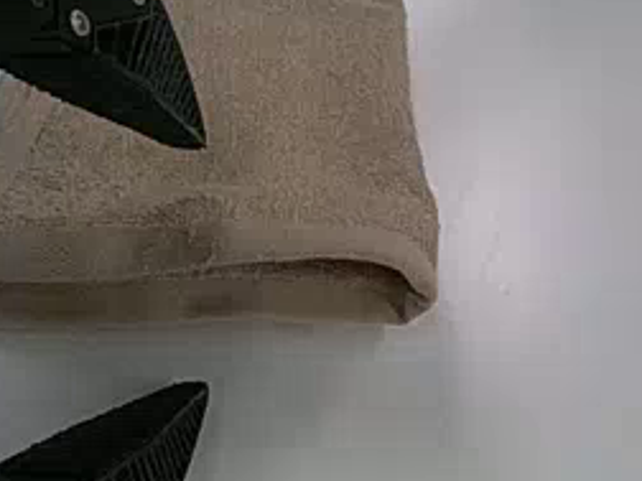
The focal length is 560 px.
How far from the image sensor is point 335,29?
0.325 m

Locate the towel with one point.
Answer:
[286,113]

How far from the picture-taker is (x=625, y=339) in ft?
0.851

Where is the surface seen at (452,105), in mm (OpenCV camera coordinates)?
(78, -80, 322)

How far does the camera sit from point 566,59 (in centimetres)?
39.0

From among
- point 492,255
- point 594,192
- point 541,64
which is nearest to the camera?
point 492,255

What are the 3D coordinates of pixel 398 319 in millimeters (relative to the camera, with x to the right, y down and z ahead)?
(33, 33, 228)

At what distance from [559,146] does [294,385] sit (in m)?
0.231

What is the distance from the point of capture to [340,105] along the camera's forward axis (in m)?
0.283

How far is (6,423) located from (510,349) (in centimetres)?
18.8

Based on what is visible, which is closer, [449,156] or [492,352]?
[492,352]

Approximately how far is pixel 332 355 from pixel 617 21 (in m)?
0.419

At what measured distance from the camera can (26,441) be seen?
0.179 m

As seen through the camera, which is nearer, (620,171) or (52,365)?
(52,365)

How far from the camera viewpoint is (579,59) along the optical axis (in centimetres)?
39.6

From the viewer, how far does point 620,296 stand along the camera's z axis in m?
0.275

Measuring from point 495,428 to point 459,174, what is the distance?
0.136 metres

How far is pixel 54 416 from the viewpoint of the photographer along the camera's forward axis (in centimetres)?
18.5
